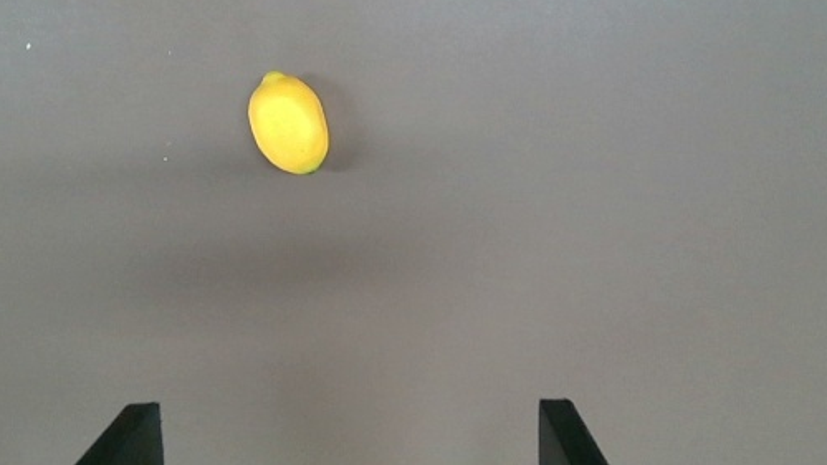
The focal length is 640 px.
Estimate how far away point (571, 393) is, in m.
0.62
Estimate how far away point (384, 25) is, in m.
0.56
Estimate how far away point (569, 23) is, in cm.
55.1
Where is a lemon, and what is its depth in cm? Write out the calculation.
Pixel: (286, 119)
Opposite edges: (273, 72), (302, 172)
Size in the image = sqrt((302 - 273)^2 + (172 - 72)^2) = 104 px
Physical size: about 8.8 cm
Depth = focal length * physical size / size in the image = 640 * 8.8 / 104 = 54.2 cm
